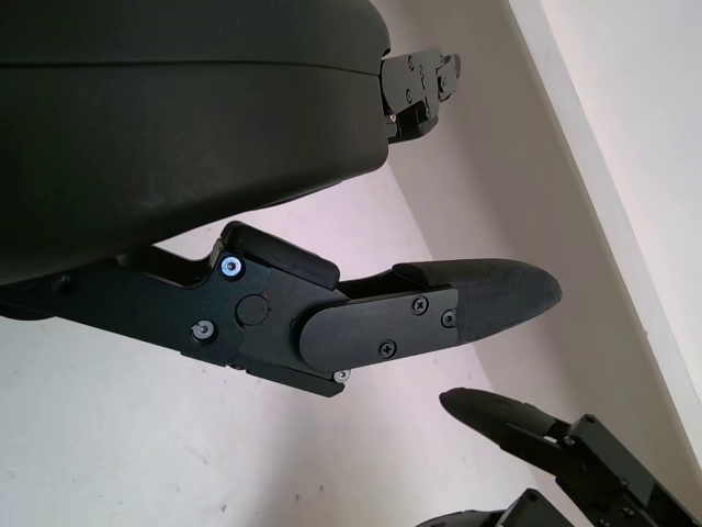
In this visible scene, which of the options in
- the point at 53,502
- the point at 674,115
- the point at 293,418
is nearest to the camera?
the point at 53,502

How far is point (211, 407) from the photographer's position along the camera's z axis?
0.201 metres

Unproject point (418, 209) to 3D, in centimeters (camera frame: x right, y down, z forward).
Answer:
(8.1, -5.9, 51.0)

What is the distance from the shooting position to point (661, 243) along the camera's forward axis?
17.92 inches

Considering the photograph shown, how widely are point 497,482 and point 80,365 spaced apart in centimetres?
41.3

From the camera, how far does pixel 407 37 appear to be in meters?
0.465

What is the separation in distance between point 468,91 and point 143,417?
426 mm

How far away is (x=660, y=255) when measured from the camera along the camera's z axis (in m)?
0.458

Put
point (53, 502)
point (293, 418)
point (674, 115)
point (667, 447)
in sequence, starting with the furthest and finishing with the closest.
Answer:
point (667, 447)
point (674, 115)
point (293, 418)
point (53, 502)

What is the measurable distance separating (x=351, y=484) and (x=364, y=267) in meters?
0.176

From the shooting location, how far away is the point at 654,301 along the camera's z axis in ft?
1.478

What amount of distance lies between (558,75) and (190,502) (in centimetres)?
44.2

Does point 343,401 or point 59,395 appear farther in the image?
point 343,401

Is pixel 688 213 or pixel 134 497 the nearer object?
pixel 134 497

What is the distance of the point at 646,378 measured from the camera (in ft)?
1.622

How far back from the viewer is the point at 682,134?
1.395 ft

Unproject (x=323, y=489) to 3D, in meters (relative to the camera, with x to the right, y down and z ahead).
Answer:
(-0.015, 0.129, 0.240)

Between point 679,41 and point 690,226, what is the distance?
0.601 ft

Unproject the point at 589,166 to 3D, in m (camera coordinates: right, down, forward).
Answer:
(0.237, -0.092, 0.423)

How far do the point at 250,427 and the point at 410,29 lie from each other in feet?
1.407

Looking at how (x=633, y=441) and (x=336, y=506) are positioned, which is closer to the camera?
(x=336, y=506)

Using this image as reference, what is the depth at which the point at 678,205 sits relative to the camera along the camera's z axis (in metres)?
0.443

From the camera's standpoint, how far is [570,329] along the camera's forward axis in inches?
20.05
